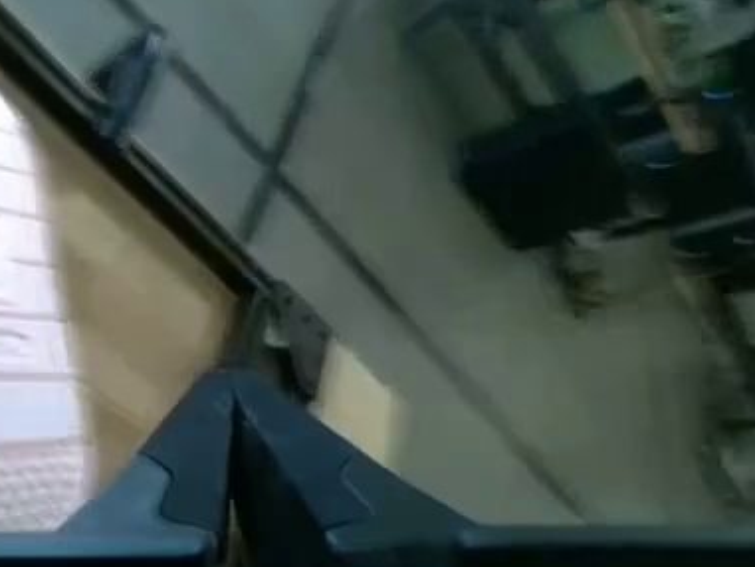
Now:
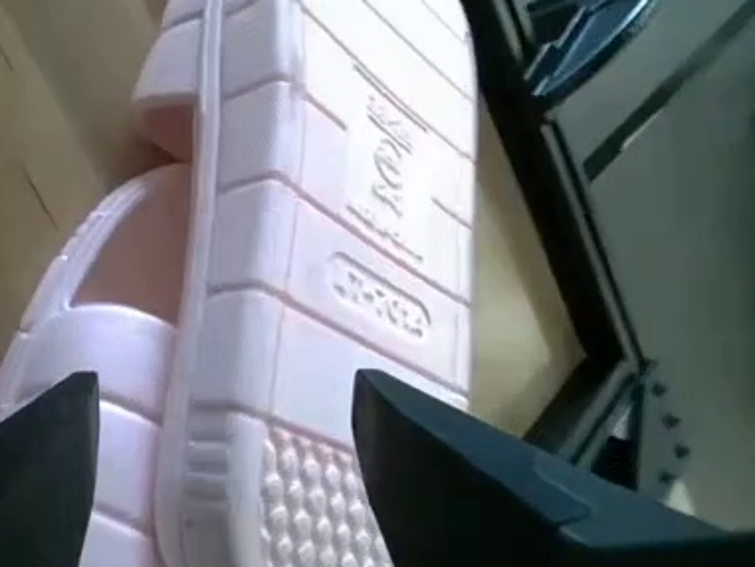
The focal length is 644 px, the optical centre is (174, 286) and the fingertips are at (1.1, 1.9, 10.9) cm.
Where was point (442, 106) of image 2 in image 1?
[4, 189]
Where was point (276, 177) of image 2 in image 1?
out of view
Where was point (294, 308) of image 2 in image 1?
out of view
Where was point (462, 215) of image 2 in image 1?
[42, 260]
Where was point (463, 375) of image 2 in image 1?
[71, 365]
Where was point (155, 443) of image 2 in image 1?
out of view
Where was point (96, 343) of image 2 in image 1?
out of view
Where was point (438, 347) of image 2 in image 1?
[40, 356]
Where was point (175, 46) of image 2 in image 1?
out of view
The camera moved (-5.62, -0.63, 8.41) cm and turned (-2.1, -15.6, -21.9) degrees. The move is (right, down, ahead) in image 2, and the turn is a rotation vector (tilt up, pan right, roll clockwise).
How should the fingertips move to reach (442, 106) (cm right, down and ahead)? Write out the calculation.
Same point in image 1: (4, 189)
Lens distortion: small
With the camera's turn undone = (4, 189) rotated by (2.1, 15.6, 21.9) degrees = (230, 145)
Parallax in x = 230 - 442 = -212 px
Pixels from centre = 230 - 174 = 56 px
Depth = (focal length * move right - pixels from centre * move ahead) / parallax = (644 * (-5.62) - 56 * 8.41) / (-212) = (-3619.28 - 470.96) / (-212) = -4090.24 / (-212) = 19.3 cm
Right of the camera = (x - centre x) * depth / focal length = (442 - 174) * 19.3 / 644 = 8.0 cm
Down from the camera = (y - centre y) * depth / focal length = (106 - 286) * 19.3 / 644 = -5.4 cm
Offset = (right, down, depth) - fingertips = (8.0, -5.4, 19.3) - (1.1, 1.9, 10.9) = (6.9, -7.3, 8.4) cm
Between the fingers? no
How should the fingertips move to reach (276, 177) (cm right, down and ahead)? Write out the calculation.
Same point in image 1: out of view, so can't triangulate
Depth by eye ≈ 14.1 cm
Right of the camera = (x - centre x) * depth / focal length = (276 - 174) * 14.1 / 644 = 2.2 cm
Down from the camera = (y - centre y) * depth / focal length = (177 - 286) * 14.1 / 644 = -2.4 cm
Offset = (right, down, depth) - fingertips = (2.2, -2.4, 14.1) - (1.1, 1.9, 10.9) = (1.1, -4.3, 3.2) cm
Between the fingers? no
